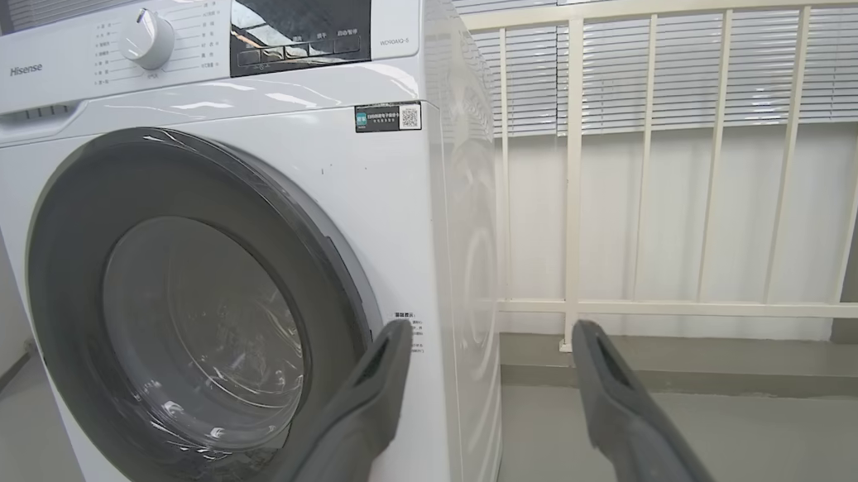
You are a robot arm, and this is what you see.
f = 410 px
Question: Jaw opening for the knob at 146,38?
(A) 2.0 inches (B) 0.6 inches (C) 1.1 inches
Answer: (A) 2.0 inches

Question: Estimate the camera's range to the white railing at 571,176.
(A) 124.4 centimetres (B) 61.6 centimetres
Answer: (A) 124.4 centimetres

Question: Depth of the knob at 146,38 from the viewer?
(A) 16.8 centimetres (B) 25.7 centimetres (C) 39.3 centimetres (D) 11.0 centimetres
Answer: (C) 39.3 centimetres

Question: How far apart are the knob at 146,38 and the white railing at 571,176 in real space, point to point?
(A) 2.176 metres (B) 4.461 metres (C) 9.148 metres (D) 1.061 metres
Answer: (D) 1.061 metres

